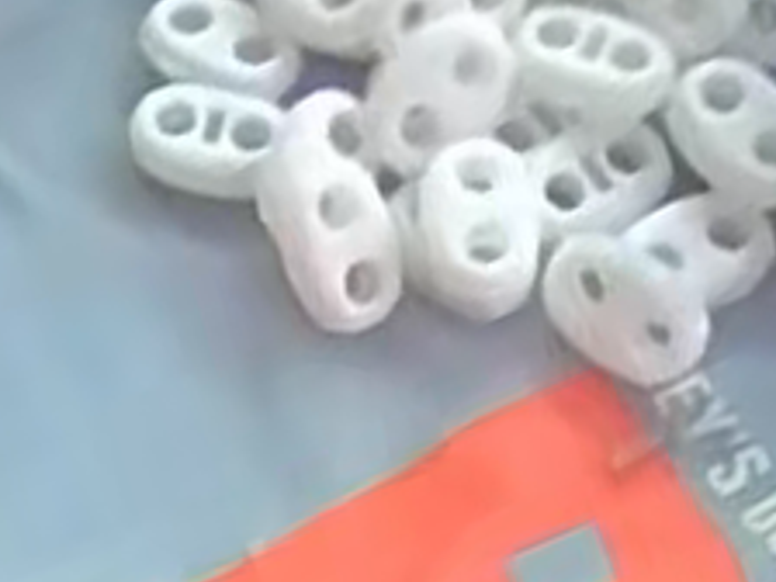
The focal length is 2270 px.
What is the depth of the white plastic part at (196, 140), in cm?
30.6
